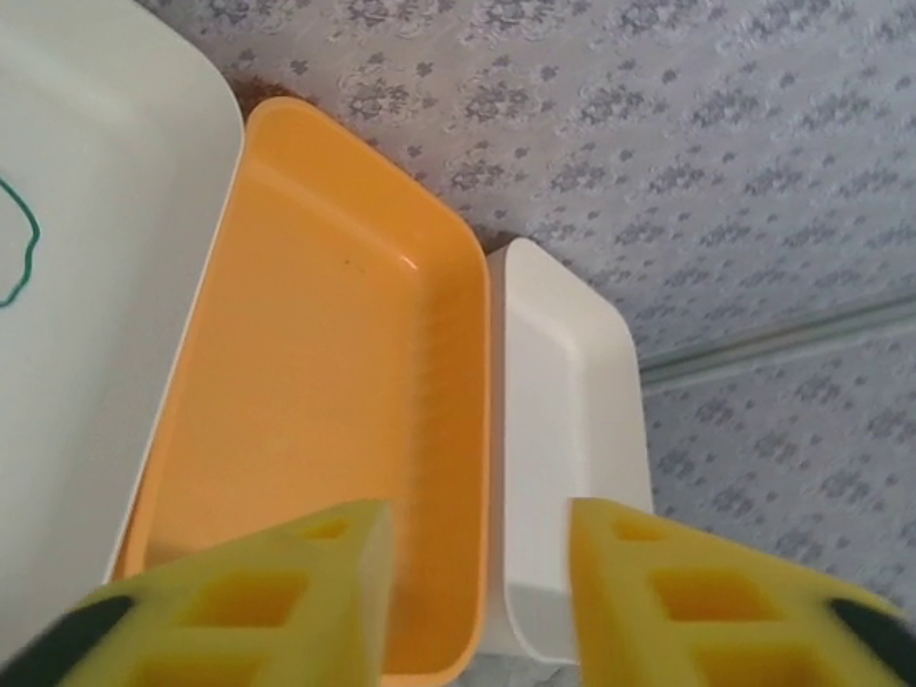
In image space, the end effector points at the white tray at (59, 80) after moving up.
To reach the white tray at (59, 80), the hand has to go left.
The remaining forward travel before the fingers are even with the white tray at (59, 80) is 32.5 cm.
Distance from the claw tips to the orange tray at (333, 380) is estimated at 40.3 cm.
